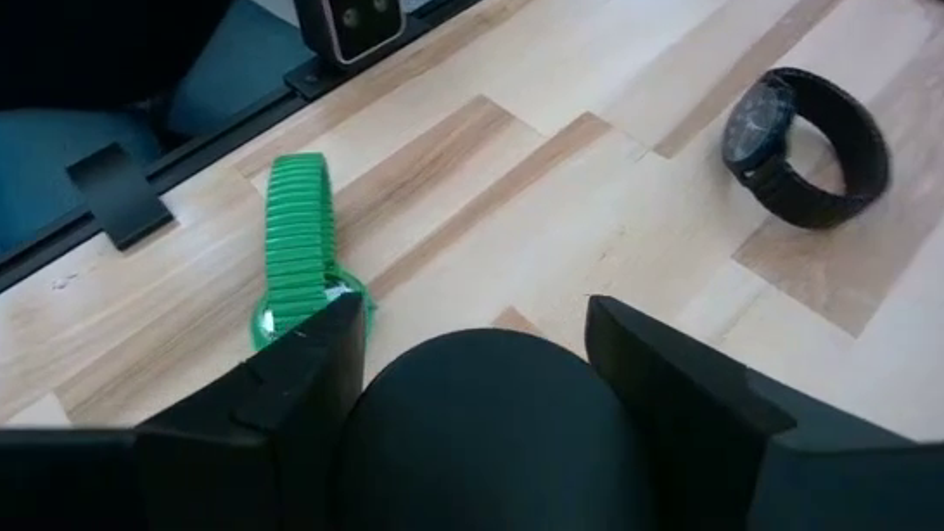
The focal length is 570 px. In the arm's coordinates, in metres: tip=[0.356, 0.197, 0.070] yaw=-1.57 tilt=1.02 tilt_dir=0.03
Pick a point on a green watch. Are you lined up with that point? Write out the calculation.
Green watch: pixel (310, 281)
Spot straight below the gripper: (468, 448)
Gap right in the image ≈ -0.049 m
Gap up in the image ≈ 0.043 m
Image right, in the arm's axes = (cos(yaw), sin(yaw)) = (cos(-1.57), sin(-1.57)) = (0.001, -1.000)
Image up, in the arm's axes = (-sin(yaw), cos(yaw)) = (1.000, 0.001)
Move = gap right * image right + gap up * image up = -0.049 * (0.001, -1.000) + 0.043 * (1.000, 0.001) = (0.043, 0.049) m
Goal = tip + move = (0.356, 0.197) + (0.043, 0.049) = (0.399, 0.246) m
Length of the move = sqrt(0.043^2 + 0.049^2) = 0.065 m
Lined up (within 0.02 m)? 0.065 >= 0.02, so no
